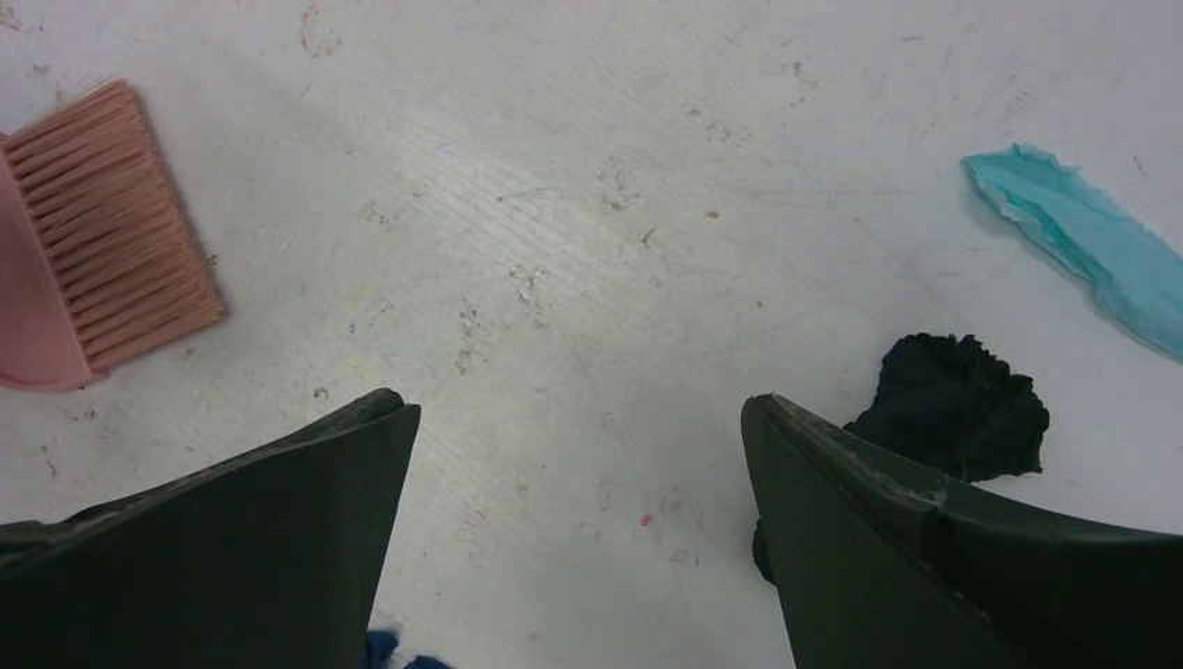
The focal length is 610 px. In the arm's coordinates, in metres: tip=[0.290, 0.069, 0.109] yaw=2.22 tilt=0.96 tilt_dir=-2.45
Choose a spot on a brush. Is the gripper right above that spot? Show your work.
Brush: at (109, 291)
Spot straight below the gripper: (593, 399)
Gap right in the image ≈ -0.217 m
Gap up in the image ≈ 0.047 m
Image right, in the arm's axes = (cos(yaw), sin(yaw)) = (cos(2.22), sin(2.22)) = (-0.605, 0.797)
Image up, in the arm's axes = (-sin(yaw), cos(yaw)) = (-0.797, -0.605)
Move = gap right · image right + gap up · image up = -0.217 · (-0.605, 0.797) + 0.047 · (-0.797, -0.605) = (0.094, -0.201) m
New position = tip + move = (0.290, 0.069) + (0.094, -0.201) = (0.384, -0.132) m
Length of the move = √(0.094² + (-0.201)²) = 0.222 m
Lined up (within 0.02 m)? 0.222 ≥ 0.02, so no
